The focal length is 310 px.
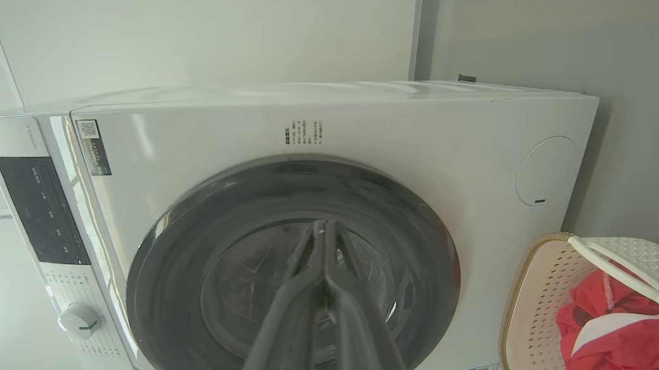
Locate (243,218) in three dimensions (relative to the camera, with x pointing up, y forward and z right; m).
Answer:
(-0.045, 0.421, -0.116)

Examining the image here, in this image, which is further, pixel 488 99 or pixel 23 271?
pixel 23 271

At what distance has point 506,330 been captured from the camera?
1.549 ft

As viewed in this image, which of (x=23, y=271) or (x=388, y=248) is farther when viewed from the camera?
(x=23, y=271)

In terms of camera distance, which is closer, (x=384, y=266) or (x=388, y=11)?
(x=384, y=266)

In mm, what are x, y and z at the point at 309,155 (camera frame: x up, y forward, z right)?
(38, 412, -26)

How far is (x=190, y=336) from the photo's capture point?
1.531 ft

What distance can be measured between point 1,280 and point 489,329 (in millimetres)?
1613

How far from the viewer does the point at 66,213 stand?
0.443 m

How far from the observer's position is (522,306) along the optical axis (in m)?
0.453

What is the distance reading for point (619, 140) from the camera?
45.5 centimetres

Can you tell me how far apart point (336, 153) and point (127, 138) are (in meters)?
0.261

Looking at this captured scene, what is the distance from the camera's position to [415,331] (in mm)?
512

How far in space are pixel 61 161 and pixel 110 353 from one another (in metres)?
0.344

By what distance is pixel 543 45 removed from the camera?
604mm

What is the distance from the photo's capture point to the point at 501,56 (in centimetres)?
73.1

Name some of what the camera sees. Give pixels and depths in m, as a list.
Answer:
- laundry basket [543, 286]: 0.436 m

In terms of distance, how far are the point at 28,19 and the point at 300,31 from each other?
74.1 centimetres
